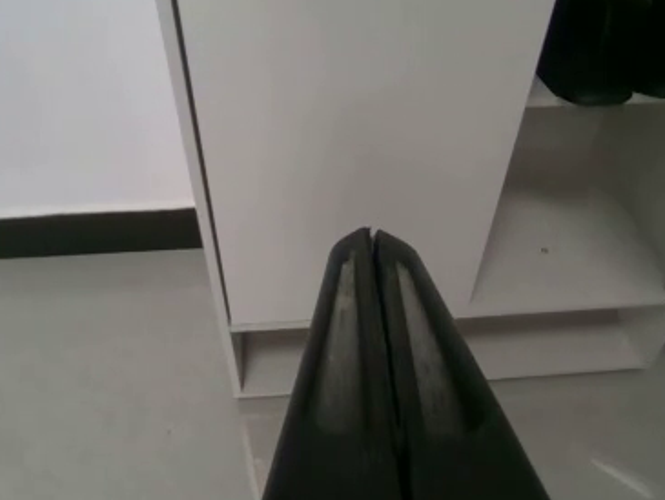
Is the black slippers at column 625, row 41 less than 79 cm out from the lens?
[A] No [B] Yes

B

Identify the one closer to the camera: pixel column 330, row 225 or pixel column 390, row 84.
[A] pixel column 330, row 225 [B] pixel column 390, row 84

B

What's the range from the camera to pixel column 99, row 331?
[A] 78 cm [B] 18 cm [C] 48 cm [D] 29 cm

A

Tell me how far into the scene pixel column 600, row 413 sits, measured from the camera.
[A] 72 cm [B] 258 cm [C] 137 cm [D] 38 cm

A

What's the depth of pixel column 534, row 230 in this frame?
[A] 73 cm [B] 48 cm

A

Let me know the depth of pixel column 563, row 307.
[A] 32 cm [B] 46 cm [C] 95 cm [D] 66 cm

D

does pixel column 480, row 135 exceed 28 cm in distance from the camera
[A] Yes [B] No

A

Let me check the distance from pixel column 563, row 307 to the black slippers at column 625, row 41.
[A] 47 cm [B] 27 cm [C] 80 cm [D] 135 cm

B

